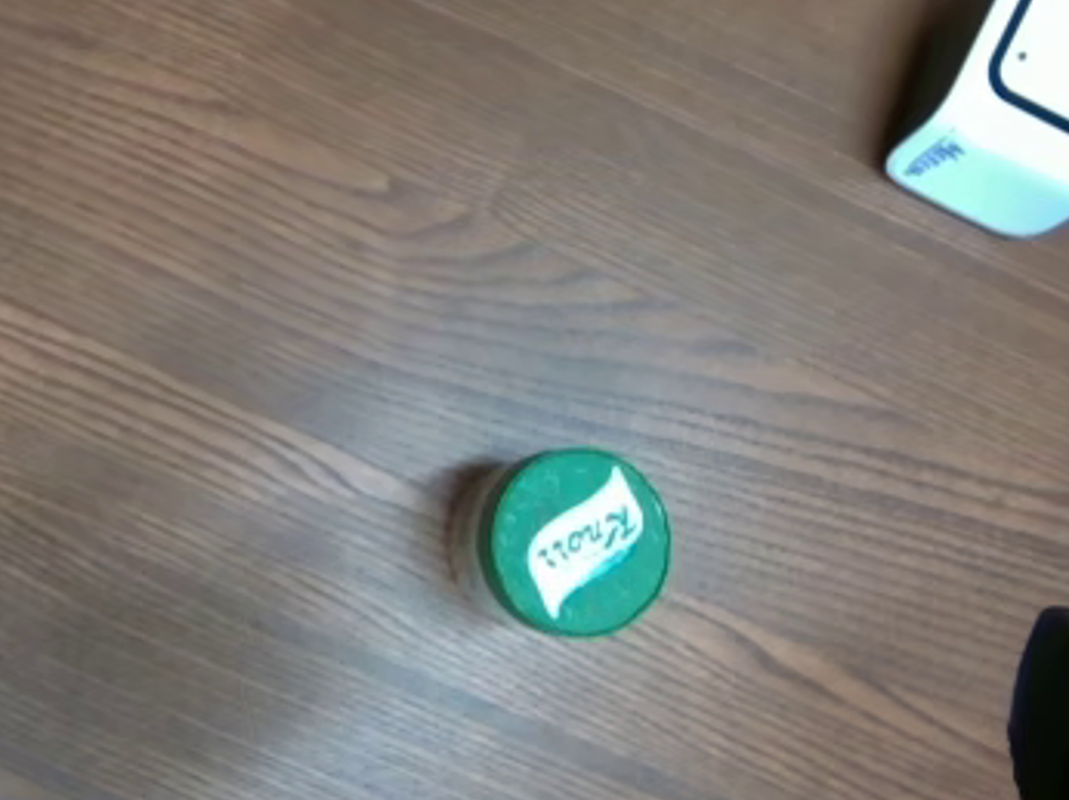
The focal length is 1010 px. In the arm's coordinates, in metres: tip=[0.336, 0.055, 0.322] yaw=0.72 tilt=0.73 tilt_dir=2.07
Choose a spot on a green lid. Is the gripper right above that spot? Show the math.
Green lid: at (573, 523)
Where the gripper would land: (280, 592)
Offset right in the image ≈ 0.095 m
Offset up in the image ≈ 0.025 m
Image right, in the arm's axes = (cos(yaw), sin(yaw)) = (cos(0.72), sin(0.72)) = (0.752, 0.659)
Image up, in the arm's axes = (-sin(yaw), cos(yaw)) = (-0.659, 0.752)
Move = offset right × image right + offset up × image up = 0.095 × (0.752, 0.659) + 0.025 × (-0.659, 0.752) = (0.055, 0.081) m
New position = tip + move = (0.336, 0.055) + (0.055, 0.081) = (0.391, 0.136) m
Length of the move = √(0.055² + 0.081²) = 0.098 m
Lined up (within 0.02 m)? 0.098 ≥ 0.02, so no
